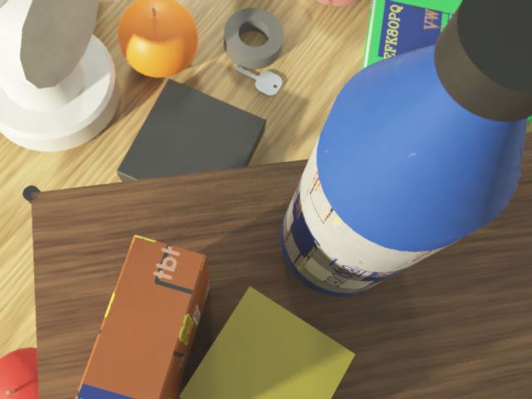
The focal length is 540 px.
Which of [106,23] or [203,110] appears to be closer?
[203,110]

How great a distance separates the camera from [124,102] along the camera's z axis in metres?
0.533

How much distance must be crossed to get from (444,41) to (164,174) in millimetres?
387

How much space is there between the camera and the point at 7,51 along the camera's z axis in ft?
1.174

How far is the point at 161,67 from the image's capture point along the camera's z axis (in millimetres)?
502

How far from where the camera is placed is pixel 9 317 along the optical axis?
463 mm

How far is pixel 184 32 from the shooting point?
49.4 cm

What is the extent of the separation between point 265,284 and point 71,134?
0.285 meters

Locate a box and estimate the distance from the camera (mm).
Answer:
(190, 136), 498 mm

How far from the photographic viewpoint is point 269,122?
1.771 feet

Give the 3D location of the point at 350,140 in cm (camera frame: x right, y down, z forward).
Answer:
(2.5, -1.8, 15.9)

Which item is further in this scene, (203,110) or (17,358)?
(203,110)

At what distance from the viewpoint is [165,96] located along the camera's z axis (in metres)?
0.508

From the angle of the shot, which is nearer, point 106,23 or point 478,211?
point 478,211

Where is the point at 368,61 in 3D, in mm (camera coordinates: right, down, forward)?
(103, -138, 541)

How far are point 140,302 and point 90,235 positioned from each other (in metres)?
0.106

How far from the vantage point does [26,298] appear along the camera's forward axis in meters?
0.469

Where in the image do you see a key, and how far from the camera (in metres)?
[263, 81], 0.549 metres

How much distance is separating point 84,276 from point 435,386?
19.1 centimetres
